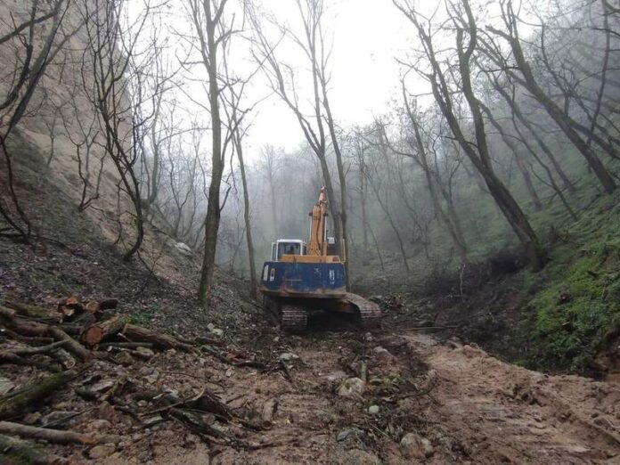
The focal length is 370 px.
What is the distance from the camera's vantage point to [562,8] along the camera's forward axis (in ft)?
64.2

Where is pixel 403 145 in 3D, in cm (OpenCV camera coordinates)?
(857, -792, 3359)

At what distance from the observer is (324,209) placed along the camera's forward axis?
12586mm

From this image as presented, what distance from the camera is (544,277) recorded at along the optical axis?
8.77m

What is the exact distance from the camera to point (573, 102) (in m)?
31.4

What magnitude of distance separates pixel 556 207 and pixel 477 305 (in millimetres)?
10009

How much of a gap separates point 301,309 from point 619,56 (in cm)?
2723

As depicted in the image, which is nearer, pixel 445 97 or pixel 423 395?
pixel 423 395

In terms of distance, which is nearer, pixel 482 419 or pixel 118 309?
pixel 482 419

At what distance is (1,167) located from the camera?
9.59m

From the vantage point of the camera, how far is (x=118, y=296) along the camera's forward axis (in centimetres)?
734

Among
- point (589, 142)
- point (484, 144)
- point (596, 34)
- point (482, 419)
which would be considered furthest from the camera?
point (596, 34)

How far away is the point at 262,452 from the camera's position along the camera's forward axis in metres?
3.25

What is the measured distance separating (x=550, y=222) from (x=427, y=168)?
5906 mm

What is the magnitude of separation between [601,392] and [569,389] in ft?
1.06

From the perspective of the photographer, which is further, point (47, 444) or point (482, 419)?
point (482, 419)

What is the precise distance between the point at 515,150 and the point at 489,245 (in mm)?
6408

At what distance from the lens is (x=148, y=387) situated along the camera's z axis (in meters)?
4.03

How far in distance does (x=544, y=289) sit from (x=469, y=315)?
6.83ft

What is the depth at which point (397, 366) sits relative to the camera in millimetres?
6430

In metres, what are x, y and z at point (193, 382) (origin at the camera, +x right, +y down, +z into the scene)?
(-1.42, 1.83, 4.50)

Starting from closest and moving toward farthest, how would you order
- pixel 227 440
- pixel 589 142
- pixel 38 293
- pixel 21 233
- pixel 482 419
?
pixel 227 440, pixel 482 419, pixel 38 293, pixel 21 233, pixel 589 142

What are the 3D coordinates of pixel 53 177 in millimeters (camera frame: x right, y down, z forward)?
(-8357, -1782, 11977)
